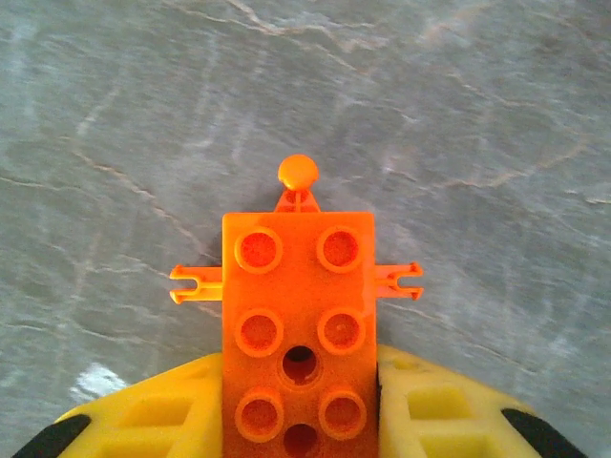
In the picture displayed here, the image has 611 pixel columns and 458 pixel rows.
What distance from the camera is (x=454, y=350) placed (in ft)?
0.332

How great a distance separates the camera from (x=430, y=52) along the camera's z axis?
0.106 metres

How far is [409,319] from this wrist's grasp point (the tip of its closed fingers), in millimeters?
31

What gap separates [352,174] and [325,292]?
0.130ft

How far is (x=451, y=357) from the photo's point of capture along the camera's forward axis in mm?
101

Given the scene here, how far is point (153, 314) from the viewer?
0.309 ft

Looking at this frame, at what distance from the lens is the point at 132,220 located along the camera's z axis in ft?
0.313

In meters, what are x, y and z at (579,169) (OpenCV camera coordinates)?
(0.081, -0.018, 0.108)

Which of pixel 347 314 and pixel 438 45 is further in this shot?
pixel 438 45

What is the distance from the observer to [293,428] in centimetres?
7.5

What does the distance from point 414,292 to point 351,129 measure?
46 millimetres

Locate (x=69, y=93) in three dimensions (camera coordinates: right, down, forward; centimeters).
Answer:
(-6.0, -3.5, 9.6)

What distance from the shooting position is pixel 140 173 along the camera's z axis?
9.6 centimetres

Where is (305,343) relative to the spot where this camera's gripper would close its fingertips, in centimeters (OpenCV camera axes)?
(0.0, -1.2, -2.0)

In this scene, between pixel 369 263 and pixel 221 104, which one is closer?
pixel 369 263

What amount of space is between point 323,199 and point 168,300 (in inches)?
1.87

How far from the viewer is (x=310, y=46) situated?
103 millimetres

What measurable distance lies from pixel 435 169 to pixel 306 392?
0.068m

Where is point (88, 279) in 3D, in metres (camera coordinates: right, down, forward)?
(-0.053, 0.012, 0.093)

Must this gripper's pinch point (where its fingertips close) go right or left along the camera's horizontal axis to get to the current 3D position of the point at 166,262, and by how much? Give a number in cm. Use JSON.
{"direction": "left", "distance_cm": 3.5}

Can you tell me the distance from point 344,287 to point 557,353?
0.240ft

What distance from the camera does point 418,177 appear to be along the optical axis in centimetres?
10.3

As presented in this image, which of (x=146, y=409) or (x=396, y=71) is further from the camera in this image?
(x=396, y=71)

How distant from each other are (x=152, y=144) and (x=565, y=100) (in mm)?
118
